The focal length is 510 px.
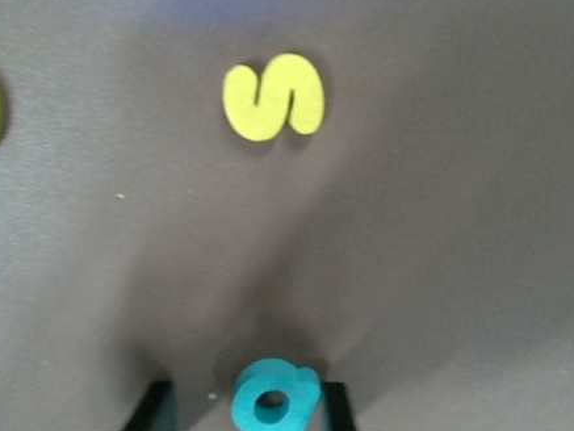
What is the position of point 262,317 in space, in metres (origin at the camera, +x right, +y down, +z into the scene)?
(-0.007, 0.030, 0.149)

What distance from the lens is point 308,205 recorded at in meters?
0.141

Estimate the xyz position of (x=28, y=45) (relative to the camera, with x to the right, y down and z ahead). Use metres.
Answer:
(-0.063, -0.041, 0.124)

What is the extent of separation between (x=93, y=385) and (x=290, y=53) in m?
0.111

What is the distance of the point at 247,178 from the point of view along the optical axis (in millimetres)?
137

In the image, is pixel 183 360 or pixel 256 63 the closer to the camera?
pixel 256 63

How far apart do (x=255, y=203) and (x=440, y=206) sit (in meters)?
0.053

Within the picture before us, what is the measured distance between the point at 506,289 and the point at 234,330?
83 millimetres

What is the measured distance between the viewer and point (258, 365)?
0.151m

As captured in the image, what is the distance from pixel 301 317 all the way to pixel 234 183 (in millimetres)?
45

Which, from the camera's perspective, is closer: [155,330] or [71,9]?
[71,9]

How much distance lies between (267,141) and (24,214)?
2.66 inches

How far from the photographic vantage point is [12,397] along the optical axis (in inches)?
5.85

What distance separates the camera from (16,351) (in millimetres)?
145

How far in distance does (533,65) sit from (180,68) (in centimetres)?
9.3

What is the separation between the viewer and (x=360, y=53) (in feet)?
0.431

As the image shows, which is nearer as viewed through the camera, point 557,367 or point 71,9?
point 71,9

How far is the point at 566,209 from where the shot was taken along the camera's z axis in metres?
0.148

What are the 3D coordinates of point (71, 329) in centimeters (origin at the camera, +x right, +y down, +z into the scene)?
(-6.2, 3.3, 14.5)

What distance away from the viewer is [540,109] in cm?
14.0

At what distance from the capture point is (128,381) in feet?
0.494
